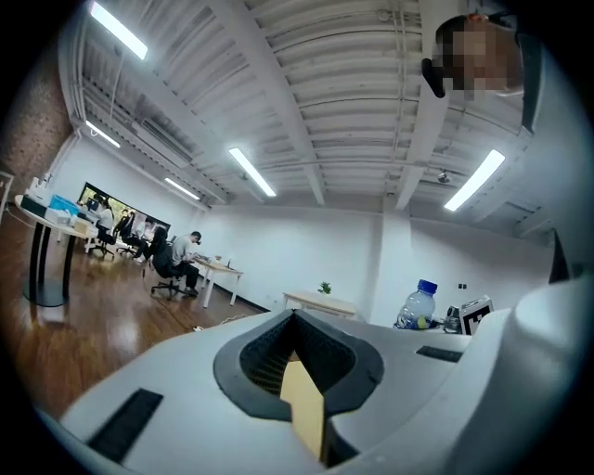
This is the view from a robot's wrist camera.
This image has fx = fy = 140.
### Give the depth of the spot at (226, 151) relative to the camera. [m] No need to be exact. Reply in plain English.
It's about 2.4 meters away.

### how far away is the spot at (258, 301) from the camera in this shot
[m] No need to be exact. Reply in plain English.
Close to 3.0 meters.

### Depth reading at the spot at (255, 210)? [m] No need to be exact. Reply in plain English.
Close to 3.8 meters.

### The spot at (234, 254) closer than the spot at (230, 309)?
No

### distance camera the spot at (334, 136)
[m] No need to be exact. Reply in plain English.
Estimated at 1.7 meters.

### How far would I have to move to get from the spot at (334, 136) to the spot at (226, 151) in a straight line? [m] No need to be exact. Reply in plain English.
Straight line: 2.0 meters.

### What is the depth value of the spot at (301, 256)? [m] No need to be exact. Reply in plain English.
That's 2.9 meters.

